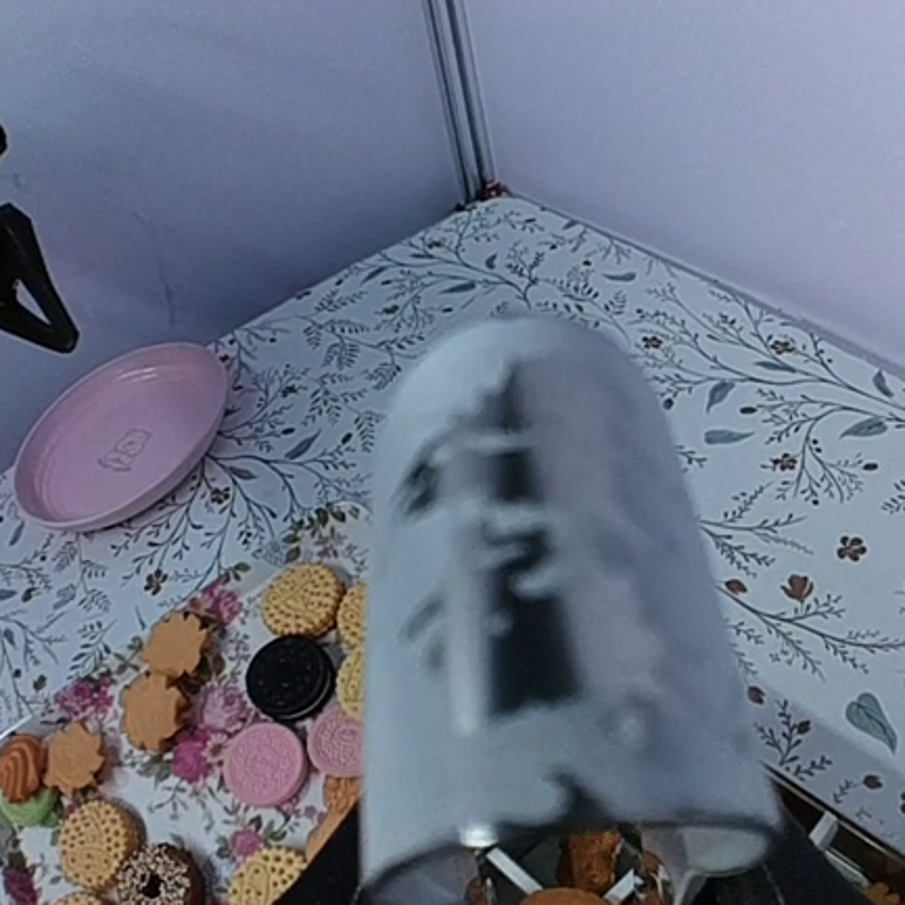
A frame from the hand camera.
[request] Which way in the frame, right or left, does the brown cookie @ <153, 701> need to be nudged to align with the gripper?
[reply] Right.
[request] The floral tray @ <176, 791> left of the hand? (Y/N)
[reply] Y.
